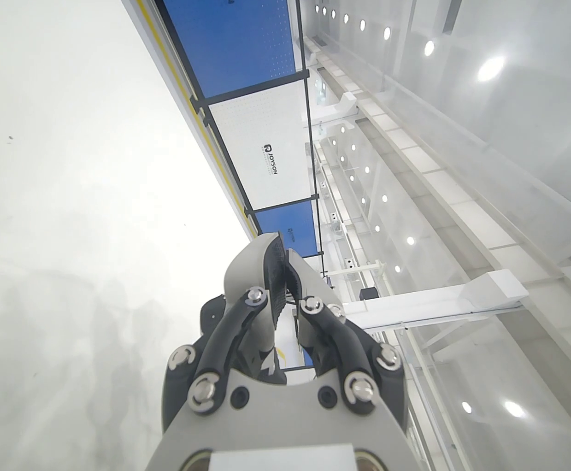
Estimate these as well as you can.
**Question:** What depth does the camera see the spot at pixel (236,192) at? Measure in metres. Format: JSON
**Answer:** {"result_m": 2.65}

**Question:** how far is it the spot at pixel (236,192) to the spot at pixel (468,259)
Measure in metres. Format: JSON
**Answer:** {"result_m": 4.61}

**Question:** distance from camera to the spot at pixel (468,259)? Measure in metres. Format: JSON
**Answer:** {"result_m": 4.11}

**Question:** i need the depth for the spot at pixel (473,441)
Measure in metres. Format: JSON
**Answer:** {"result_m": 3.37}

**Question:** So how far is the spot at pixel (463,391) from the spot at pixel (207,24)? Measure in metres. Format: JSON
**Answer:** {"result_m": 6.36}

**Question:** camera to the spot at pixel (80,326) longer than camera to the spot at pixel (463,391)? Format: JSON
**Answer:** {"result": false}

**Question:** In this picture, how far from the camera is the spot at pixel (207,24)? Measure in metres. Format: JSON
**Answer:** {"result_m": 1.56}

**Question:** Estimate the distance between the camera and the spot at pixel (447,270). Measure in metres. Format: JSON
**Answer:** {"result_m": 4.33}

